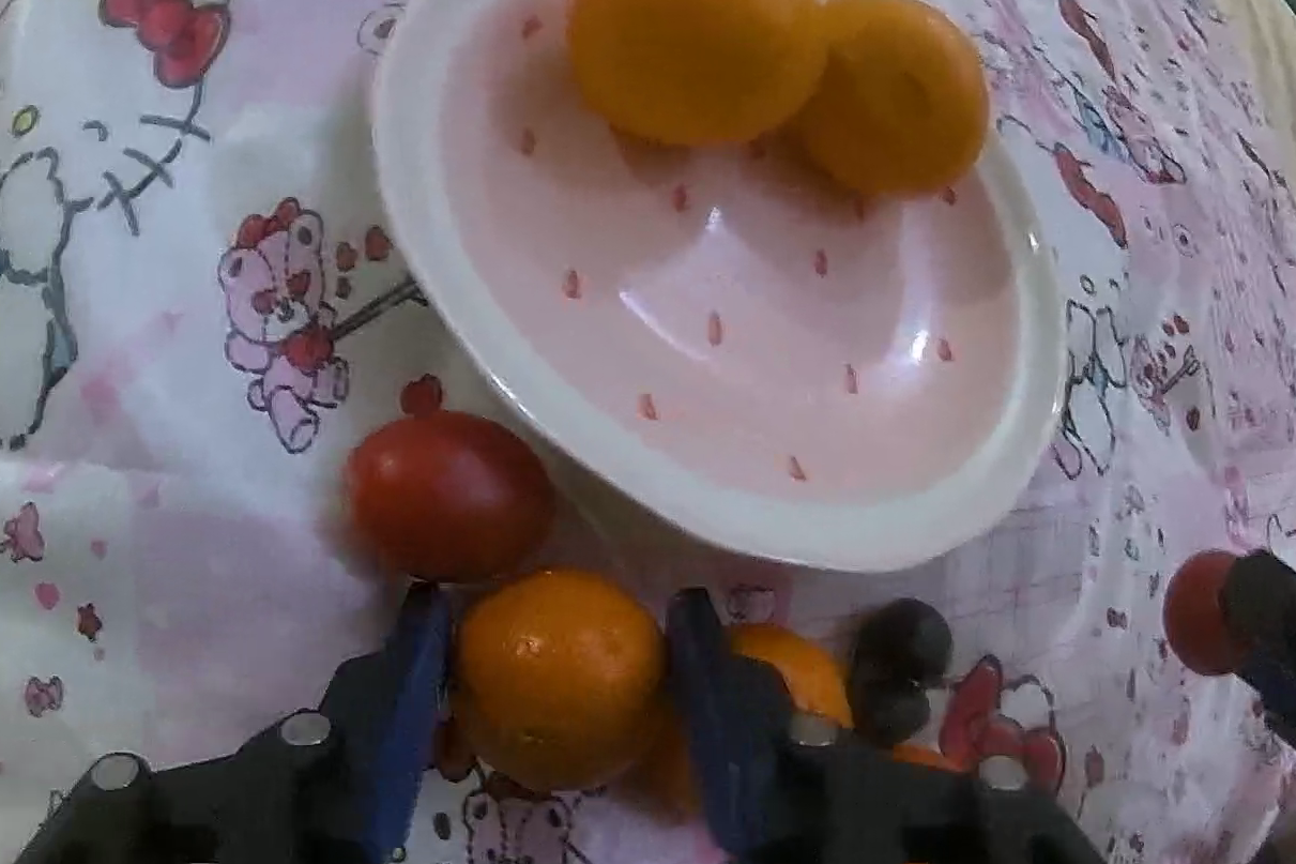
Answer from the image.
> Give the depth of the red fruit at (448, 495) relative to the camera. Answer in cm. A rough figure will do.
I'd say 11 cm.
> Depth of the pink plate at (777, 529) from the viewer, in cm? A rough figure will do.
Close to 12 cm.
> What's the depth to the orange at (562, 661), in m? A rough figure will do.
About 0.10 m from the camera.
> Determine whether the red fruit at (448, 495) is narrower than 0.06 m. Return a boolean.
True
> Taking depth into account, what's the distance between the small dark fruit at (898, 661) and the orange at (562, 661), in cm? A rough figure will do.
roughly 9 cm
